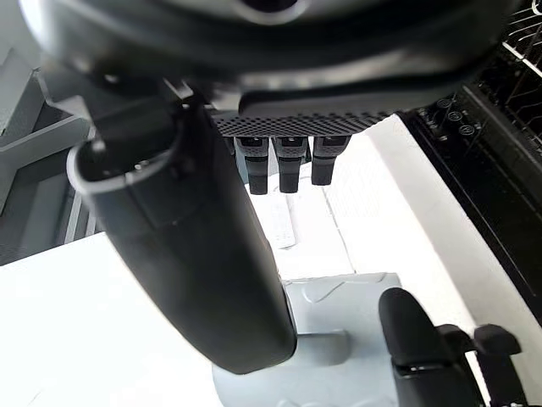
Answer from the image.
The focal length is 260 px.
1. Would the spot at (323, 122) be farther from the viewpoint than the spot at (334, 354)? Write 1 for yes and 0 for no.
0
2. Tell me which of the spot at (181, 40) and the spot at (237, 124) is more distant from the lens.
spot at (237, 124)
3. Can you tell if the spot at (234, 389) is more than 300 mm away from the camera? Write 1 for yes and 0 for no.
0
4. Depth order question: does the spot at (405, 354) come after the spot at (297, 146) going away from the camera? Write 1 for yes and 0 for no.
0
5. Measure the straight-line distance from the spot at (334, 354) to the spot at (237, 124). Give it in mm.
119
